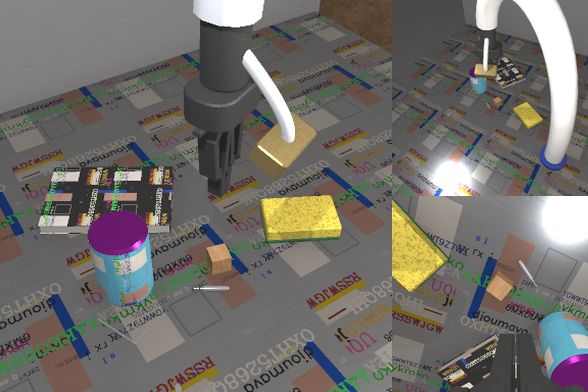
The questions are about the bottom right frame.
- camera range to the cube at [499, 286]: 23.4 centimeters
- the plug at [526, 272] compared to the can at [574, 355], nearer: The can
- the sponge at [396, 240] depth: 23.1 centimeters
